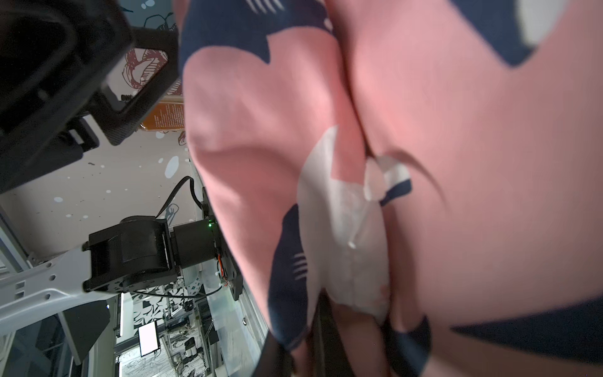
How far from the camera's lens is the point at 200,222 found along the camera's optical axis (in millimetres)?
328

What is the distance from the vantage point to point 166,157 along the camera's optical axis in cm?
55.4

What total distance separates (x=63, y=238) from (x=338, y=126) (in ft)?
2.414

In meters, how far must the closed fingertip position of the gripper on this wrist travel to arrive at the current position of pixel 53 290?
0.305

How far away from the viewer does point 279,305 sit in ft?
0.232

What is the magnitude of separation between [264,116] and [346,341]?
8.1 centimetres

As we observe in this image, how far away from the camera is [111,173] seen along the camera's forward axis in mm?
503

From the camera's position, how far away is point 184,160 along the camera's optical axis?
0.583 meters

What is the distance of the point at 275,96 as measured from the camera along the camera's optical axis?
0.219ft

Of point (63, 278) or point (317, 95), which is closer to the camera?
point (317, 95)

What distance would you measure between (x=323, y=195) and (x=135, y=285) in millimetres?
322

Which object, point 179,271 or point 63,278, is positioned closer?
point 63,278

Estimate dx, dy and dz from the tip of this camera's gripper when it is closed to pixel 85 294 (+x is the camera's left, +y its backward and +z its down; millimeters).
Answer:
(249, -148, 65)

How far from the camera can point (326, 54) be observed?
0.064m

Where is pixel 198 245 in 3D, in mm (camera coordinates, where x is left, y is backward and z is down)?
(154, -320, 82)

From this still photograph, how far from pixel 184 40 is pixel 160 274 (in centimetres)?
31.6

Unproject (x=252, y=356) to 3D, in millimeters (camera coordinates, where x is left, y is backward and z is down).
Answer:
(66, -293, 219)

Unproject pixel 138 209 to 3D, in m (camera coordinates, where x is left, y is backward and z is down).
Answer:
(0.442, -0.573, 0.055)

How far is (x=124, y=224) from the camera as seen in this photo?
0.265m

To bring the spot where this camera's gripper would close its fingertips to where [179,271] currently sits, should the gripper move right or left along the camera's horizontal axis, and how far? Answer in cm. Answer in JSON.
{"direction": "left", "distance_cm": 18.0}

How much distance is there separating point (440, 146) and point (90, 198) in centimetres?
69.9

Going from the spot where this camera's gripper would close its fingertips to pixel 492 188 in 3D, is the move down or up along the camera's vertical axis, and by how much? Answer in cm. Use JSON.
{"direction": "up", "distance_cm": 5.0}

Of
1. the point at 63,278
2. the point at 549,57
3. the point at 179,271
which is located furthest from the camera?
the point at 179,271

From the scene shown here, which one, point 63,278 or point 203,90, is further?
point 63,278

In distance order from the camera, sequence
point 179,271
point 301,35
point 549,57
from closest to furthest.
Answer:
point 549,57
point 301,35
point 179,271

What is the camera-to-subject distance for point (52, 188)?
1.487ft

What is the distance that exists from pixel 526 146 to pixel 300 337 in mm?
76
